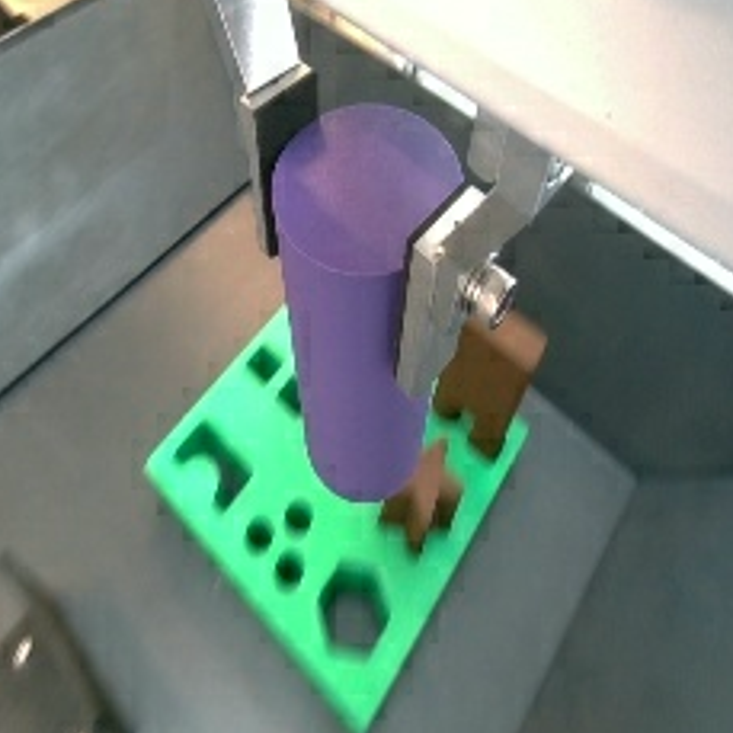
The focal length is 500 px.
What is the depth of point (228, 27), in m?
0.122
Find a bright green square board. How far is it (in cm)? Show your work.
Location: (308, 555)
Endpoints: (172, 432), (447, 582)
Size in pixels = sqrt((447 - 172)^2 + (582 - 432)^2) = 313 px
Actual size: about 23.9 cm
Distance = focal length * actual size / size in pixels = 500 * 23.9 / 313 = 38.2 cm
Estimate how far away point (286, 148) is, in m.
0.135
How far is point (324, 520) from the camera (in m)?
0.389
